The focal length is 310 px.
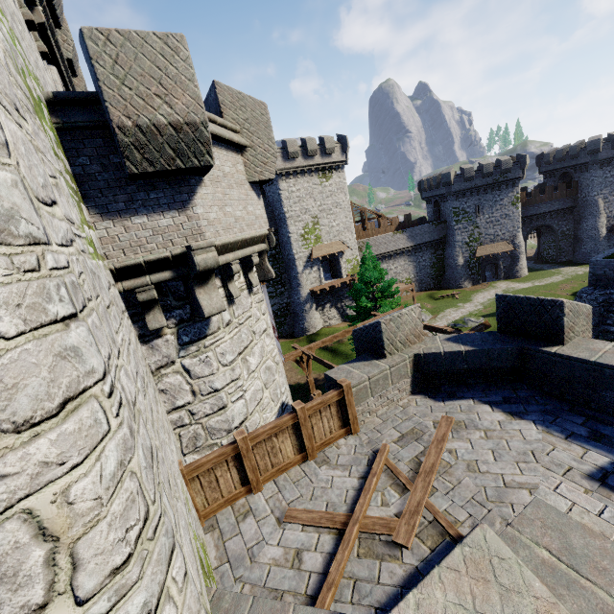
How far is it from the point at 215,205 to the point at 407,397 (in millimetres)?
6152

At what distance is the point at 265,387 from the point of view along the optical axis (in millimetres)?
8312

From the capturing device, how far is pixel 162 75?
4.50m

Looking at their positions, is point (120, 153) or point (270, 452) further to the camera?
point (270, 452)

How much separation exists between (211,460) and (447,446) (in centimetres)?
428

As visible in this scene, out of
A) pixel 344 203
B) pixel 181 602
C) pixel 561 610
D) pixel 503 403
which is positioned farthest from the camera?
pixel 344 203

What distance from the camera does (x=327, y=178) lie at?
38188mm

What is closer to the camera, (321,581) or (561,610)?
(561,610)

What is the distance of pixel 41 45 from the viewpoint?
6.54m

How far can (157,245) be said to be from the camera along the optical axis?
17.6ft

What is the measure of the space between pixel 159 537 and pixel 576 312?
7.91 metres

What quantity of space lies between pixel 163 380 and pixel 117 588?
4.64 m

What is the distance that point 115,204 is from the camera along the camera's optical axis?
4988 mm

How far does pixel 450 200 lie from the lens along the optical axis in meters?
44.5

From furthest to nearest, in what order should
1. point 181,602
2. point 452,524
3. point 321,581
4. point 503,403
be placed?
1. point 503,403
2. point 452,524
3. point 321,581
4. point 181,602

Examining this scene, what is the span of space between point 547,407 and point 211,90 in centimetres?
1013

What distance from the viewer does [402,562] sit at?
408cm

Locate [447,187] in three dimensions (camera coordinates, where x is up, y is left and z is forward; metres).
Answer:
(16.95, -19.94, 43.56)

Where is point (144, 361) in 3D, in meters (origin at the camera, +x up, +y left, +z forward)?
(-0.96, 2.89, 5.46)

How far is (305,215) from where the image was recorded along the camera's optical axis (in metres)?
37.4

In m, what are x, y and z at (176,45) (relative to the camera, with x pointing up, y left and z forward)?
(3.87, 1.94, 4.54)

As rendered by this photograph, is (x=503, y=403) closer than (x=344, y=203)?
Yes

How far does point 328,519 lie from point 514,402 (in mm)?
4610
